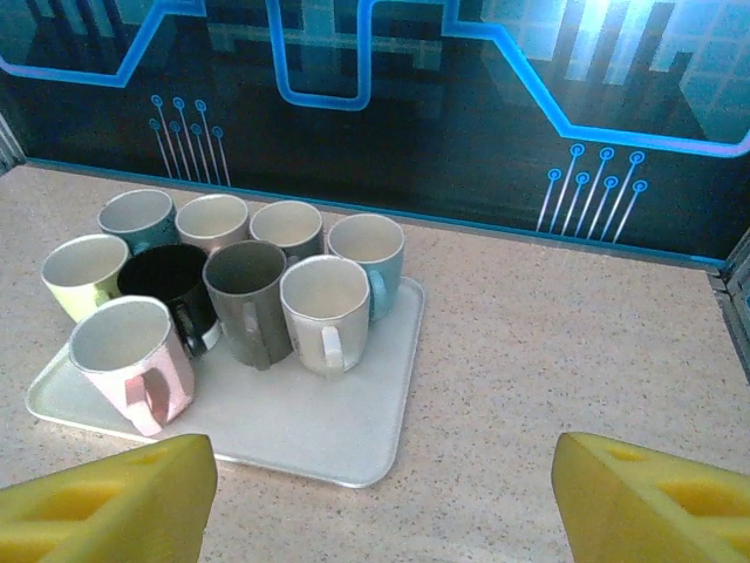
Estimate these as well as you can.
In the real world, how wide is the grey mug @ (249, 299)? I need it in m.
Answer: ~0.062 meters
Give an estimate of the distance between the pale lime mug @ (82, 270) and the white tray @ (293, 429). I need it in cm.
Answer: ~28.4 centimeters
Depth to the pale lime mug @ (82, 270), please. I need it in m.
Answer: ~0.486 meters
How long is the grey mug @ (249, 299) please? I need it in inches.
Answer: ~5.2 inches
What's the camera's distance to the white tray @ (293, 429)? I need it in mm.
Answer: ~445 millimeters
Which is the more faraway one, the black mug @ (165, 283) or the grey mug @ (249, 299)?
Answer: the black mug
